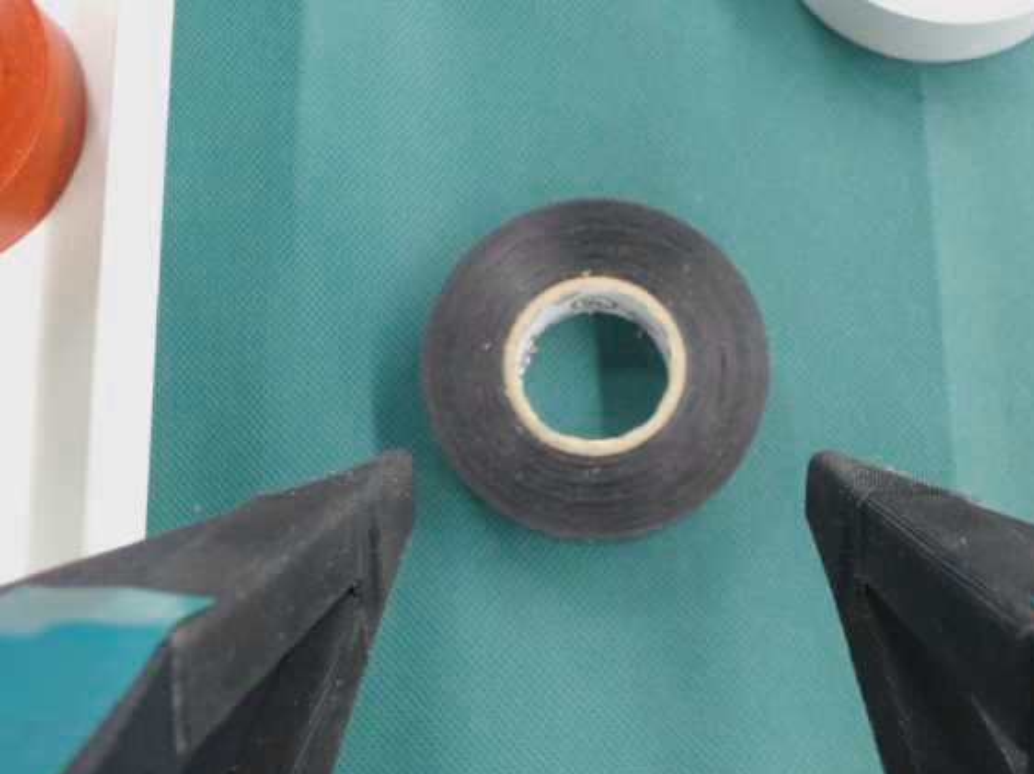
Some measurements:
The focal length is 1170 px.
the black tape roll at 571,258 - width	0.069 meters
